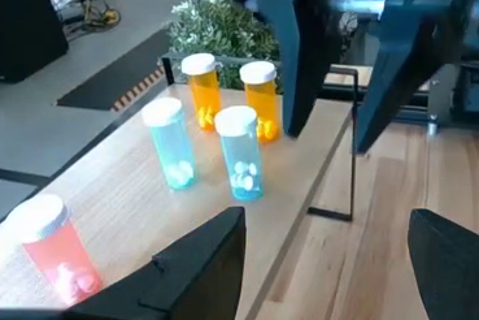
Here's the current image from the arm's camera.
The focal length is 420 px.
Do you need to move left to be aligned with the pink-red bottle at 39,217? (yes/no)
Yes

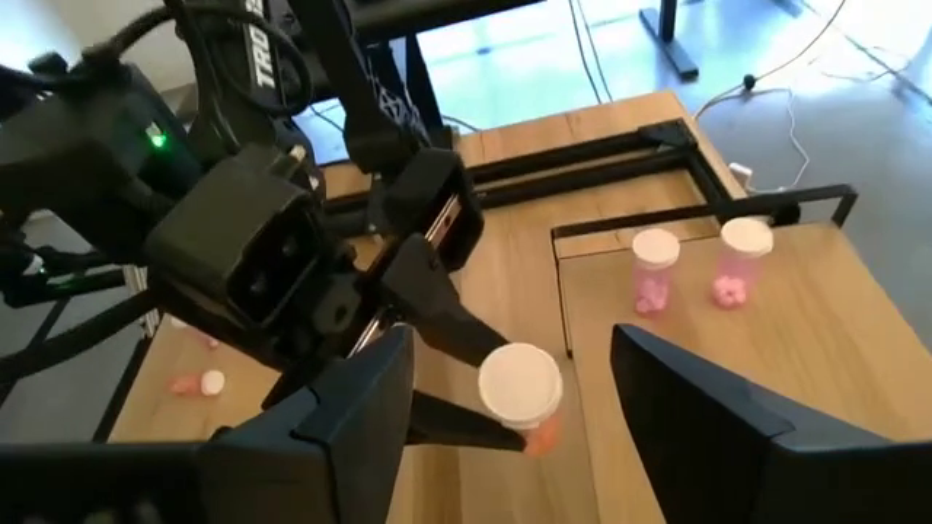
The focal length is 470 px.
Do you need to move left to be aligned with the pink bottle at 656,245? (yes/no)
No

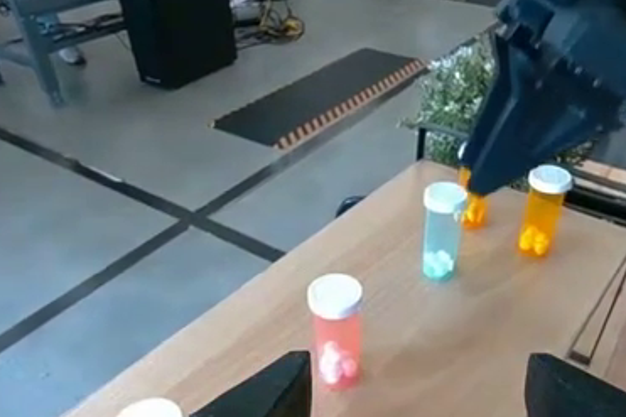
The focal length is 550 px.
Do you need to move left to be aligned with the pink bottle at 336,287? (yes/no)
Yes

